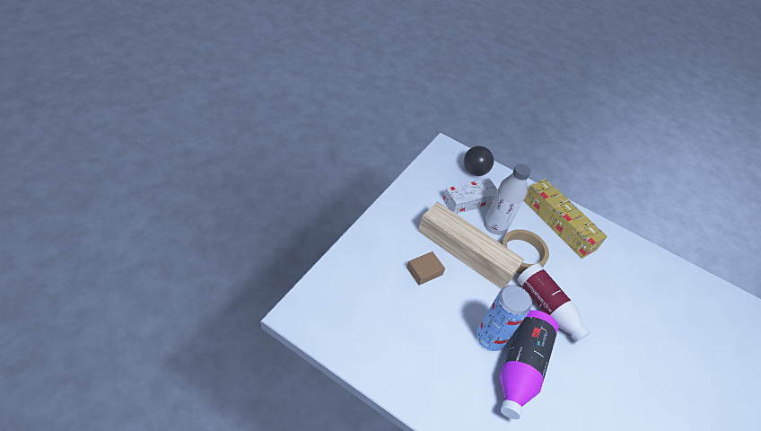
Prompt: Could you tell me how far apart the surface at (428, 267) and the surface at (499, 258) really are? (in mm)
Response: 131 mm

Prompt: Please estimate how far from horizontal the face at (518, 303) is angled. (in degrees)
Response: 0°

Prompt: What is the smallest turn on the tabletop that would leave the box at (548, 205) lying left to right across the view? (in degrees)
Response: 57°

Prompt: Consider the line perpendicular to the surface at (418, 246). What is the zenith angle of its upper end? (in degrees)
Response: 0°

